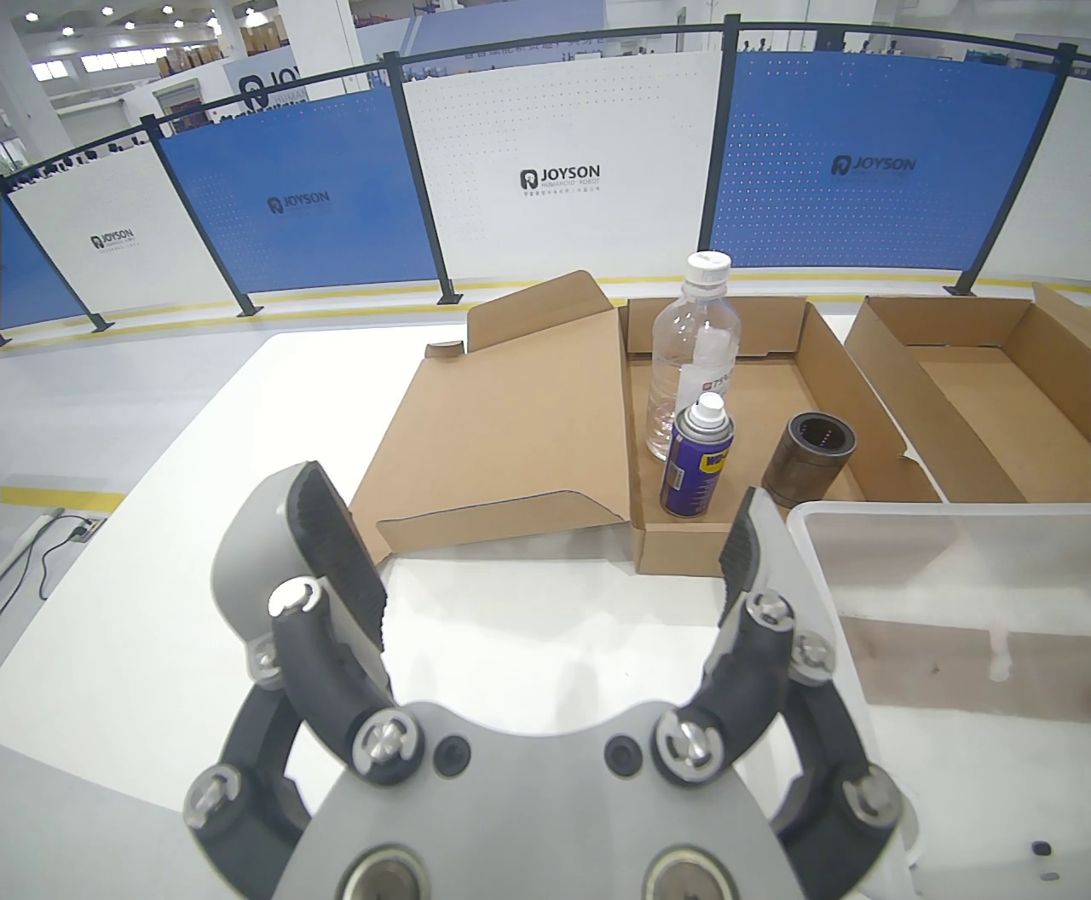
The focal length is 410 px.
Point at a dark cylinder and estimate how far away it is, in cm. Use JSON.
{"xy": [816, 445], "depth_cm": 33.2}
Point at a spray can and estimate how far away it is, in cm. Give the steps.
Location: (702, 435)
Opposite edges: (669, 448), (725, 460)
Apparent size = √((725 − 669)² + (460 − 448)²) = 57 px
Real size ≈ 4.1 cm
Distance = focal length × real size ÷ apparent size = 410 × 4.1 ÷ 57 = 29.5 cm
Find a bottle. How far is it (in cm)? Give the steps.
Location: (695, 336)
Opposite edges: (652, 352), (735, 358)
Apparent size = √((735 − 652)² + (358 − 352)²) = 83 px
Real size ≈ 6.2 cm
Distance = focal length × real size ÷ apparent size = 410 × 6.2 ÷ 83 = 30.6 cm
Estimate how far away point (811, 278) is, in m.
2.200
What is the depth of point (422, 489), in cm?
39.1
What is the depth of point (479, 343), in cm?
54.0
